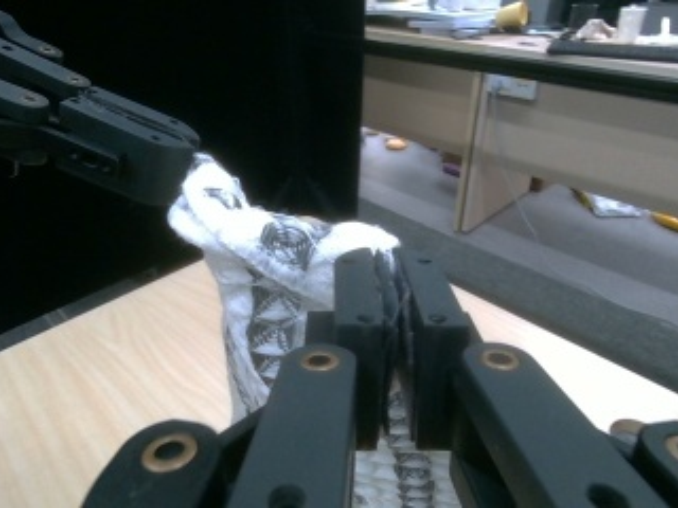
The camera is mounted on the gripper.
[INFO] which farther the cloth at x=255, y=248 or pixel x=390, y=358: the cloth at x=255, y=248
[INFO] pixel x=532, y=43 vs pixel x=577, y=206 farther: pixel x=577, y=206
